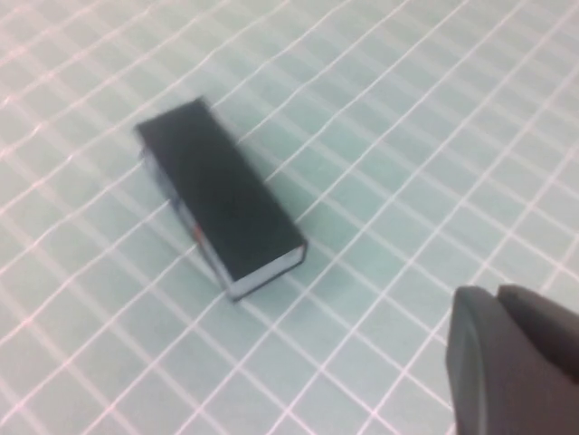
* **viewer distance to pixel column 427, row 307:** 47.2 centimetres.
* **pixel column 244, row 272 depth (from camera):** 42.7 centimetres.
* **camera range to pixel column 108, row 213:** 50.1 centimetres.
